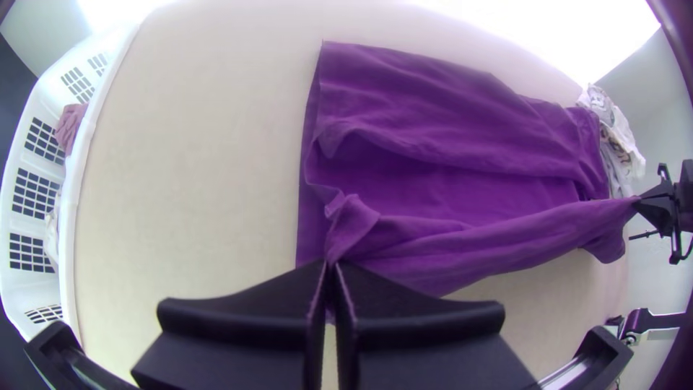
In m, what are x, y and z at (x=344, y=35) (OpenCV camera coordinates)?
(0.020, -0.209, 0.266)

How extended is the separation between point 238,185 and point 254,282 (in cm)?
8.4

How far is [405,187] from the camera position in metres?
0.220

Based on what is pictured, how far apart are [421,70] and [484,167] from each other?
0.128 metres

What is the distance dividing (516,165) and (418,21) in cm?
25.9

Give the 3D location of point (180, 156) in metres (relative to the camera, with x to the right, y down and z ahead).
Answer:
(-0.143, -0.042, 0.206)

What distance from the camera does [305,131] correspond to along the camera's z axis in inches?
8.82

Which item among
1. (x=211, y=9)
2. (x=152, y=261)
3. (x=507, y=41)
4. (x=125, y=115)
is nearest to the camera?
(x=152, y=261)

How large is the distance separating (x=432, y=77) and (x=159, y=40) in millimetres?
370

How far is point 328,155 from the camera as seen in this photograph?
8.37 inches

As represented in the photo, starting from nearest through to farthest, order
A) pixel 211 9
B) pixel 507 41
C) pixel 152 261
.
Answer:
pixel 152 261, pixel 211 9, pixel 507 41

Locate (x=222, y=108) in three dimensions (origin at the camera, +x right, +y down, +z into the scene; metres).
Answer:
(-0.107, -0.091, 0.222)

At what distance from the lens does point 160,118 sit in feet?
0.696

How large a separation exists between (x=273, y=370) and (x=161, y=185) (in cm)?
22.6

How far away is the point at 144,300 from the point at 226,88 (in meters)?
0.227

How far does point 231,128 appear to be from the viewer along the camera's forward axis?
21.8cm

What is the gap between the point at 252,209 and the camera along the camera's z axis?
0.203 metres

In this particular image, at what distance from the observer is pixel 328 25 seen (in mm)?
268

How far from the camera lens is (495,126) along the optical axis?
245mm

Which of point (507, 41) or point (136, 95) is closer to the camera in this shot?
point (136, 95)

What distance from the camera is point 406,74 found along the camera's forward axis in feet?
0.765

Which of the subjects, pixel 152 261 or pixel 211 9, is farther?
pixel 211 9
